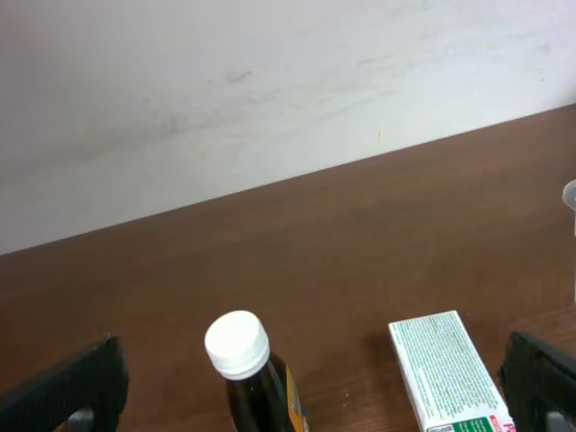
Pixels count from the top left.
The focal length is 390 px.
The range from the camera to point 215,220 is 59.2cm.
The real-world distance between point 378,259 and point 457,207 is approximately 12.6cm.
From the viewpoint of this photo, point 457,207 is 44.3cm away.
In terms of distance to the camera, between point 15,361 and point 555,107 the larger belongs to point 555,107.
Looking through the camera, point 378,259 is about 40.1cm away.
The distance separating point 479,142 and point 555,107 is roughly 16.2cm.
The segment joining point 215,220 and point 15,361 has a length of 28.4cm.
